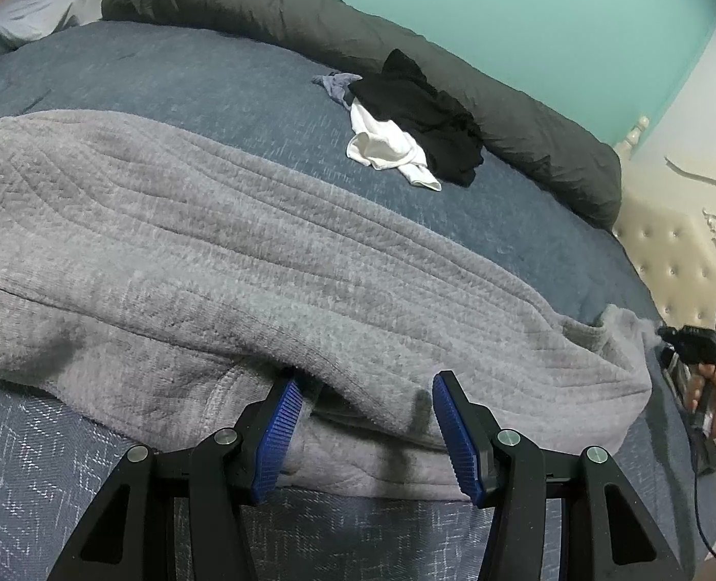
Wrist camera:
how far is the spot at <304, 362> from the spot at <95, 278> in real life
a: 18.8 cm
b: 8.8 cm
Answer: b
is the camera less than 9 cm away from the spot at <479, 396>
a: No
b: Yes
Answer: a
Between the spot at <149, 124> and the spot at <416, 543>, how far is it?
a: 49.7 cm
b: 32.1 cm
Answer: b
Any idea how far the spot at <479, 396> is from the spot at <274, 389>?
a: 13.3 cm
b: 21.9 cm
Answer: a
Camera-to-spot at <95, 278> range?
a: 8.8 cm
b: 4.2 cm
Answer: a
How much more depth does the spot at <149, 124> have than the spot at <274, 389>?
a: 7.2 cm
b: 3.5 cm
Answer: a
